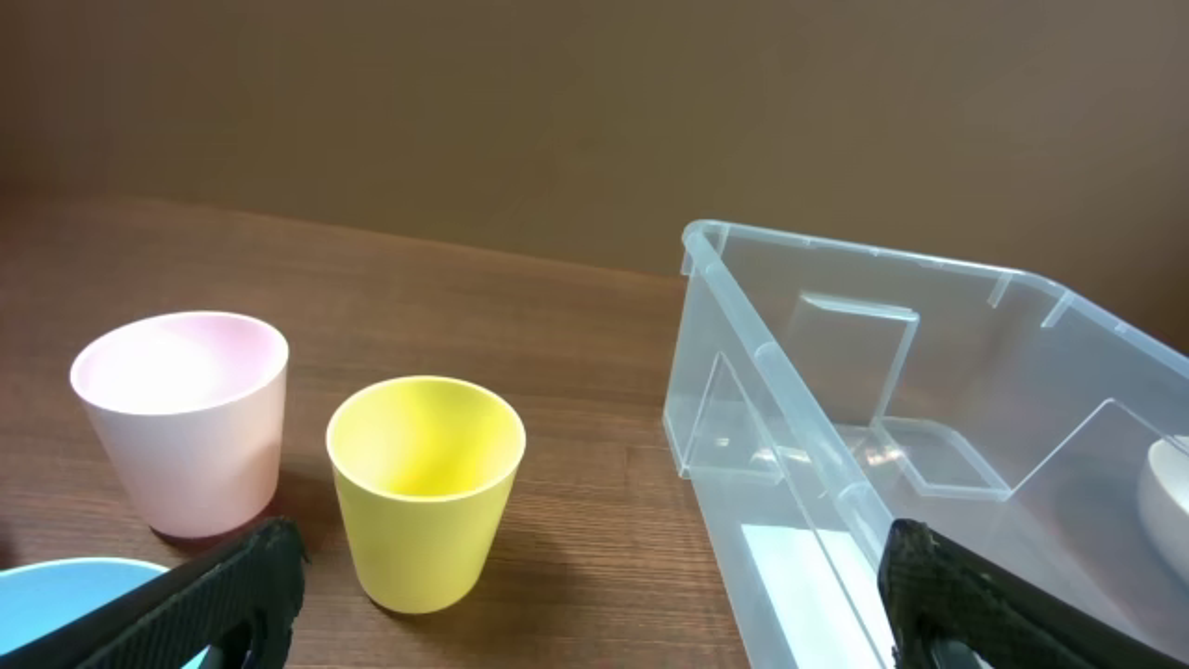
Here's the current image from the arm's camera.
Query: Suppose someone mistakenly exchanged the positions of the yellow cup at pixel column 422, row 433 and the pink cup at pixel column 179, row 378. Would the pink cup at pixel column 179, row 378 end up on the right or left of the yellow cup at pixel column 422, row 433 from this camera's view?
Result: right
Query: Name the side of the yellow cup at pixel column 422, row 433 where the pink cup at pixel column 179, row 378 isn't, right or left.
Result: right
